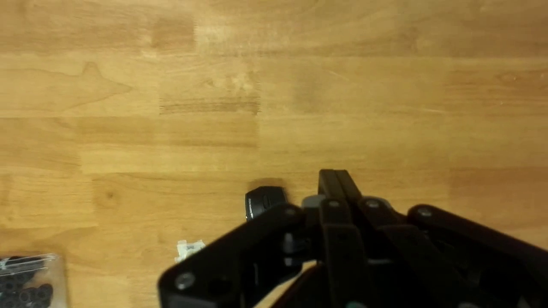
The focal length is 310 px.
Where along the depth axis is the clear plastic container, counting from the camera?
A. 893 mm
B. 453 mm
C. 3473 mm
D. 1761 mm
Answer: B.
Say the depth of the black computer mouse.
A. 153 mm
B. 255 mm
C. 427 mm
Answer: C.
